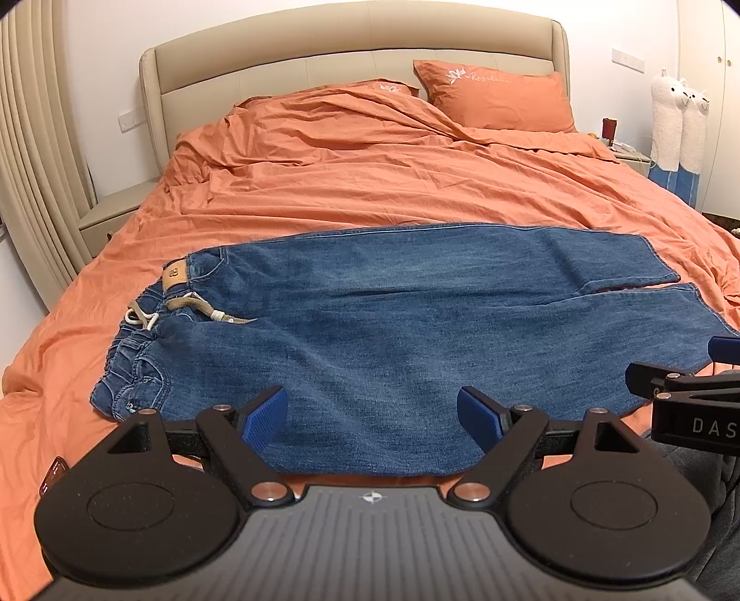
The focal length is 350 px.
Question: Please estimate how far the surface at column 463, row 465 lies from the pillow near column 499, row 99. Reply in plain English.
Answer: Between the surface at column 463, row 465 and the pillow near column 499, row 99, the distance is 1.255 m.

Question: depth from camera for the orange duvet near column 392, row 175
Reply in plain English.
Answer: The image puts the orange duvet near column 392, row 175 at a depth of 0.782 m.

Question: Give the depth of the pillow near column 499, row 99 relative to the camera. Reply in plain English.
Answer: The pillow near column 499, row 99 has a depth from the camera of 1.039 m.

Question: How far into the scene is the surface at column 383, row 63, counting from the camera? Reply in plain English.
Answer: From where the picture was taken, the surface at column 383, row 63 is about 1.112 m away.

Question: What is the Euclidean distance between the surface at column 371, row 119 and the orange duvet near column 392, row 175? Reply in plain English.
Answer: Measured point to point, the surface at column 371, row 119 and the orange duvet near column 392, row 175 are 0.329 m apart.

